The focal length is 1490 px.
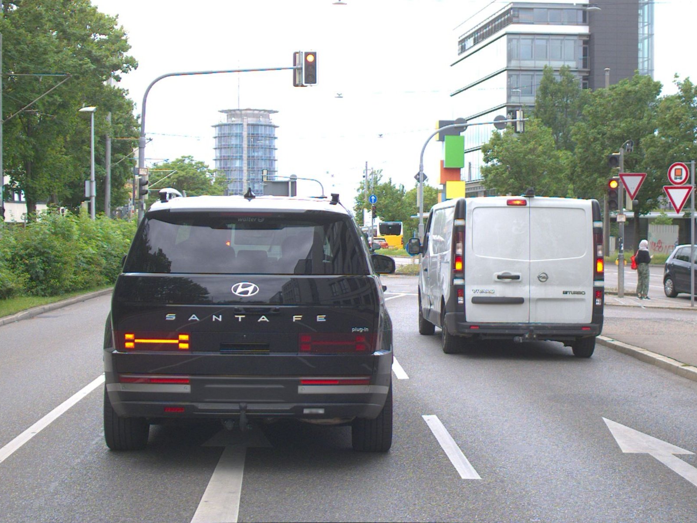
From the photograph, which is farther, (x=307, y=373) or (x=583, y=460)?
(x=583, y=460)

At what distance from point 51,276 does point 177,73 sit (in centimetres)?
1269

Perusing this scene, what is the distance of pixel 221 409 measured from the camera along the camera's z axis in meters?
8.76

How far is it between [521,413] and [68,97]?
48362 millimetres

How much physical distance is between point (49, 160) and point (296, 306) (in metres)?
57.6

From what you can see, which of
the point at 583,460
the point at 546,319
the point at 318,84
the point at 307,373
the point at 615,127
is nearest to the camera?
the point at 307,373

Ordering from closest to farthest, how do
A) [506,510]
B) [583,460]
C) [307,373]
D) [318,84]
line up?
1. [506,510]
2. [307,373]
3. [583,460]
4. [318,84]

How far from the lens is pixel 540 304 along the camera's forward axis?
17342mm

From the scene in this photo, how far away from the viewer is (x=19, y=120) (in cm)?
5808

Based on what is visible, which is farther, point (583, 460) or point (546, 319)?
point (546, 319)

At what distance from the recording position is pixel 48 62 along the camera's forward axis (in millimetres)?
55935

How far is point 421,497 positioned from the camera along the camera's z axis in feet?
27.7

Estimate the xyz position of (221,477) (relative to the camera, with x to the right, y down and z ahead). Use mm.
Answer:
(-773, 1301, 9069)

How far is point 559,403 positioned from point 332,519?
564cm

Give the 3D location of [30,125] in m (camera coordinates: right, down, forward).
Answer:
(-12.28, -5.20, 57.55)

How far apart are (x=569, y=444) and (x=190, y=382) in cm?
321

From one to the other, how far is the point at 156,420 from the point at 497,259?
9095 mm

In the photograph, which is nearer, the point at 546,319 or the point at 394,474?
the point at 394,474

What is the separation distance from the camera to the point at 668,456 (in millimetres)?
10153

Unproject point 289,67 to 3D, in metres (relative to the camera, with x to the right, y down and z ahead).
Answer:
(-1.65, -5.38, 41.64)

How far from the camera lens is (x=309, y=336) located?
884 cm

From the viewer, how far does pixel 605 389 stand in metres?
14.5

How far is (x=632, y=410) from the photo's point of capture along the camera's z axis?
12853 millimetres
